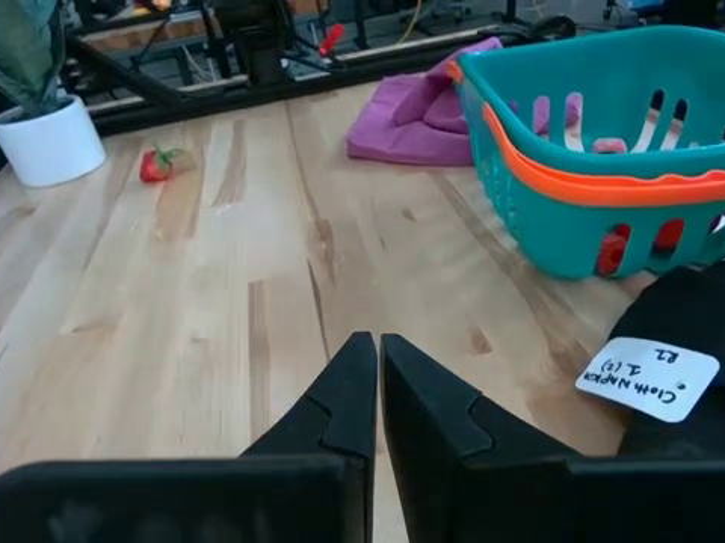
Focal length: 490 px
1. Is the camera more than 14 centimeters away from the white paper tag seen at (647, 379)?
Yes.
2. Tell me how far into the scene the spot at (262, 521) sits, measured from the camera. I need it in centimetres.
3.5 centimeters.
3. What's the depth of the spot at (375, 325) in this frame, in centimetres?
29.3 centimeters.
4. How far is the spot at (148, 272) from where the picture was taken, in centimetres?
37.0 centimeters.
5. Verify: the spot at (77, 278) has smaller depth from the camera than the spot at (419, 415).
No.
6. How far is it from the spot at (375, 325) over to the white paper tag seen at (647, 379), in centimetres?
13.9 centimeters.
